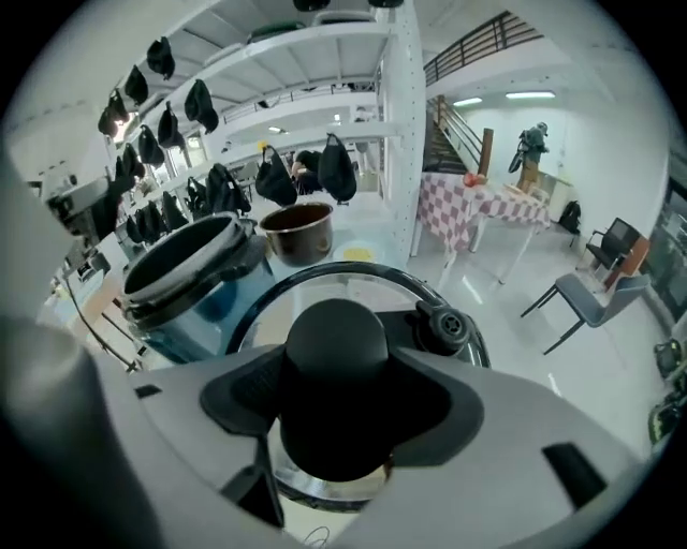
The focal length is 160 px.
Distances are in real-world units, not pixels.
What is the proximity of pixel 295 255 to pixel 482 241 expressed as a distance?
7.399 feet

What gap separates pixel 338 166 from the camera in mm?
526

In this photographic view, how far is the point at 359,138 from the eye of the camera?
533mm

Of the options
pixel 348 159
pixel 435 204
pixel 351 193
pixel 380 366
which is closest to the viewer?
pixel 380 366

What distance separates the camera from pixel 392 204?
1.08m

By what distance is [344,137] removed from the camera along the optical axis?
1.672 ft

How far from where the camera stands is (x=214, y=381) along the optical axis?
49mm

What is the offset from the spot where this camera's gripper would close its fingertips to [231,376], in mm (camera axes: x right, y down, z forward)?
(-42, -5, -51)

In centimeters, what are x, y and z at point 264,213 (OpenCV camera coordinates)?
(-49.4, -35.5, 95.2)

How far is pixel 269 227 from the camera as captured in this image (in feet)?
1.53

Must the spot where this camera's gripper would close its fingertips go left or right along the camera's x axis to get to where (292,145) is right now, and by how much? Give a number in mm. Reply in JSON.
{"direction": "left", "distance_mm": 188}

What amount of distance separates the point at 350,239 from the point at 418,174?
83.2cm

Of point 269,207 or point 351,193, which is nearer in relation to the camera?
point 351,193

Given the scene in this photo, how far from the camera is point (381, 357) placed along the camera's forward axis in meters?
0.09

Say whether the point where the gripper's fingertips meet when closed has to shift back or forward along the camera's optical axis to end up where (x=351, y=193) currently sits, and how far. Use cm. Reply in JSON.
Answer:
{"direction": "forward", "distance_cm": 51.4}

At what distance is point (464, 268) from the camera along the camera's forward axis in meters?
1.33

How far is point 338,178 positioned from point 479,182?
0.85 meters

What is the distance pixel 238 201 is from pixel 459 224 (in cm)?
110.8

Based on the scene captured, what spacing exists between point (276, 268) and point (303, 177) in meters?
2.21

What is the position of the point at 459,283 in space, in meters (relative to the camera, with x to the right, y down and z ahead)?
(1.024, 0.126, 1.213)

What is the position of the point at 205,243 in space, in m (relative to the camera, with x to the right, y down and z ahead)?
(-0.277, -0.051, 0.270)

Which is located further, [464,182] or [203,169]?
[464,182]

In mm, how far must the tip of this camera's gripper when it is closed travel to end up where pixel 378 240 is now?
475

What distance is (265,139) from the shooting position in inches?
19.98

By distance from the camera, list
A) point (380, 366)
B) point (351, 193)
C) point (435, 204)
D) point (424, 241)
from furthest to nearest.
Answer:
point (424, 241)
point (435, 204)
point (351, 193)
point (380, 366)

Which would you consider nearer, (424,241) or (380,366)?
(380,366)

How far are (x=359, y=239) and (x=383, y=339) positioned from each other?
48.2 centimetres
